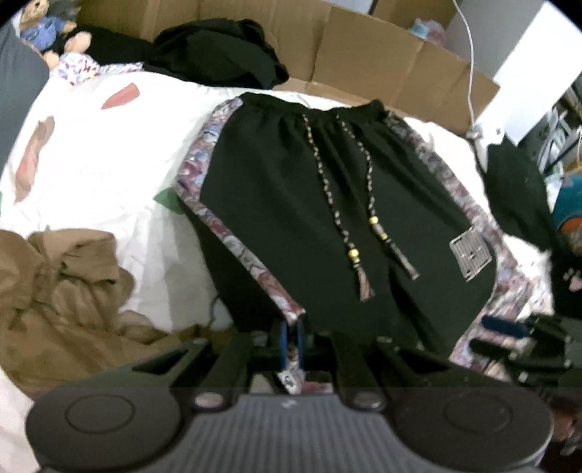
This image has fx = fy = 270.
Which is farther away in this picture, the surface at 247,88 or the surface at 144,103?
The surface at 247,88
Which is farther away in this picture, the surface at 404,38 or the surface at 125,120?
The surface at 404,38
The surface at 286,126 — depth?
Around 39.7cm
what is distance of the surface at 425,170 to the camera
Around 43.0cm
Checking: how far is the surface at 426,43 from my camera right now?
Around 37.4cm
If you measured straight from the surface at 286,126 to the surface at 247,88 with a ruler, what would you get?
Around 15.1cm
